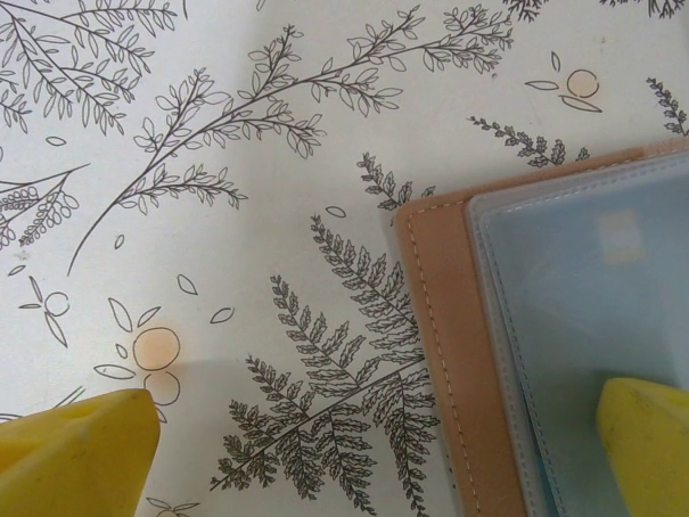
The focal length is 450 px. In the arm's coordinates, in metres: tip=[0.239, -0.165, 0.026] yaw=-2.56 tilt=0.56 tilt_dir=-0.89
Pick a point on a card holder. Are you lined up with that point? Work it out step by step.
Card holder: pixel (494, 479)
Spot straight below the gripper: (380, 391)
Error right in the picture ≈ 0.027 m
Error up in the picture ≈ -0.020 m
Picture right, in the arm's axes = (cos(yaw), sin(yaw)) = (cos(-2.56), sin(-2.56)) = (-0.836, -0.549)
Picture up, in the arm's axes = (-sin(yaw), cos(yaw)) = (0.549, -0.836)
Move = error right · picture right + error up · picture up = 0.027 · (-0.836, -0.549) + (-0.020) · (0.549, -0.836) = (-0.034, 0.002) m
New position = tip + move = (0.239, -0.165) + (-0.034, 0.002) = (0.205, -0.163) m
Length of the move = √((-0.034)² + 0.002²) = 0.034 m
Lined up (within 0.02 m)? 0.034 ≥ 0.02, so no
